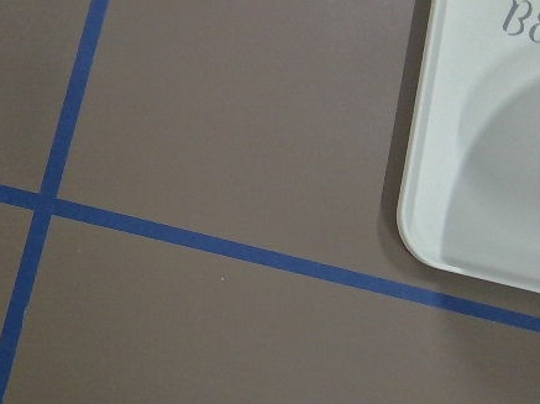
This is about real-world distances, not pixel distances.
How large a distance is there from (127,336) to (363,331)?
5.87 inches

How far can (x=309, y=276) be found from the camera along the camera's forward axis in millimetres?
365

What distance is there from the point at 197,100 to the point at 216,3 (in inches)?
2.63

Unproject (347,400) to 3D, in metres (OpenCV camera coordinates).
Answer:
(0.049, 0.125, 0.361)

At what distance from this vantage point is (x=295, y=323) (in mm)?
359

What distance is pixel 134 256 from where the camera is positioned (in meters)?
0.335

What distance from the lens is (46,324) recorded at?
1.033ft

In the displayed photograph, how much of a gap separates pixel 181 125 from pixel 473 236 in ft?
0.690

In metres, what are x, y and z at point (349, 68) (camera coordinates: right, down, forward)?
(0.052, -0.089, 0.394)

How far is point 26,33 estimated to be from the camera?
1.100ft

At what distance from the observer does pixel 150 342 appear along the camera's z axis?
0.330m

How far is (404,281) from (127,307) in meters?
0.180

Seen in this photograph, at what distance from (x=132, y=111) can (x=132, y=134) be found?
14 mm

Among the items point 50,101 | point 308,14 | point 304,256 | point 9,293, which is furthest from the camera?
point 308,14

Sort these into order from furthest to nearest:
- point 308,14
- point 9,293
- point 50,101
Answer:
point 308,14, point 50,101, point 9,293

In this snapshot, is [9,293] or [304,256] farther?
[304,256]

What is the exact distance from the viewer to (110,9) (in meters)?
0.352

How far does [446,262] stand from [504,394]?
98 mm

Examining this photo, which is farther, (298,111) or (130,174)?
(298,111)

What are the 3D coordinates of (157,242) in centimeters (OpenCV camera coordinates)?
(-6.7, 2.4, 34.0)

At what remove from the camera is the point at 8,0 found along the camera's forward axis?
0.334 meters

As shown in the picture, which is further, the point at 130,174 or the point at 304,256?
the point at 304,256

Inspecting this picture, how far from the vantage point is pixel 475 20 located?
0.428 m
